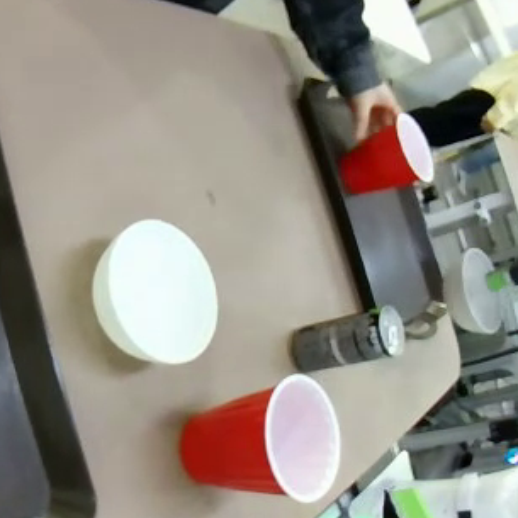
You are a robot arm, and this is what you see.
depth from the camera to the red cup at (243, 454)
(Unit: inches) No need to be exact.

17 in or so.

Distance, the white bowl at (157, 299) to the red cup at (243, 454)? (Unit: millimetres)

Best guess: 132 mm.

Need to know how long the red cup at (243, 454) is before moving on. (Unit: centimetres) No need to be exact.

Maybe 12 cm.

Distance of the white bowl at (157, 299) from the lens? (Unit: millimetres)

459 mm from the camera.

